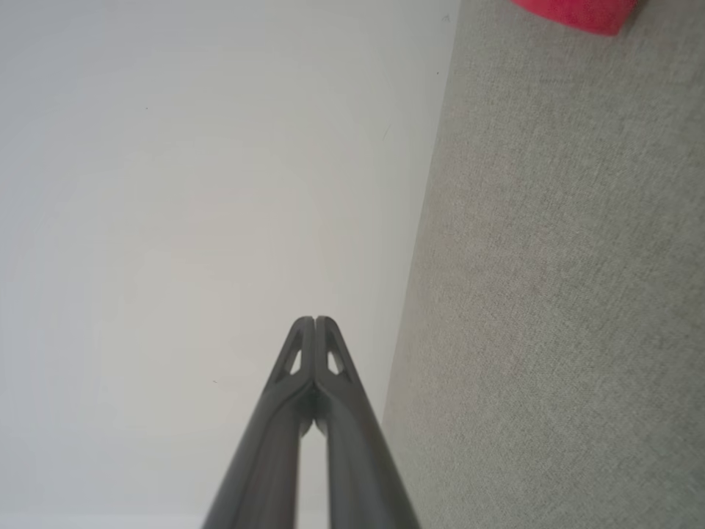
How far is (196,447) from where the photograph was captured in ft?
2.480

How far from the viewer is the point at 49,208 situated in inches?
19.70

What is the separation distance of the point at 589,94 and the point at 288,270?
496mm

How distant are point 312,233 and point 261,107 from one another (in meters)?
0.203

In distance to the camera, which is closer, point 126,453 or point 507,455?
point 507,455

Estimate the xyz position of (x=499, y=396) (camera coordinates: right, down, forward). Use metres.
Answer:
(0.090, 0.081, 0.232)

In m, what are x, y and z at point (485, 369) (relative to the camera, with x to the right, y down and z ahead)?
(0.086, 0.069, 0.247)

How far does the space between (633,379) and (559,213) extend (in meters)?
0.079

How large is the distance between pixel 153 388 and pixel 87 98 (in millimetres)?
525

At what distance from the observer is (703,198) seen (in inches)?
4.87

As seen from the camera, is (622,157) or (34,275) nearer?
(622,157)

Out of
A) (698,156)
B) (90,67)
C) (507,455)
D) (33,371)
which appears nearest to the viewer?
(698,156)

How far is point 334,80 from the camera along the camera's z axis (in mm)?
499

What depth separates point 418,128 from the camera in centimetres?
53.8

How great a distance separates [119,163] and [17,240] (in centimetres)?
22.5

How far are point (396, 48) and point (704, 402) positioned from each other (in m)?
0.499

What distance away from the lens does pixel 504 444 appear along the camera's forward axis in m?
0.227

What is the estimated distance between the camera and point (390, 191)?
1.890ft

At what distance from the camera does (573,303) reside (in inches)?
6.95

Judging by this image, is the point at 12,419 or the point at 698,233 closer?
the point at 698,233

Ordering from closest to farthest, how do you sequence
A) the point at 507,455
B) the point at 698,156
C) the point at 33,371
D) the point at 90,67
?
the point at 698,156
the point at 507,455
the point at 90,67
the point at 33,371

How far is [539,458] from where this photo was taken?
19.9cm

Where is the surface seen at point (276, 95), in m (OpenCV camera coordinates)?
(-0.106, -0.236, 0.495)
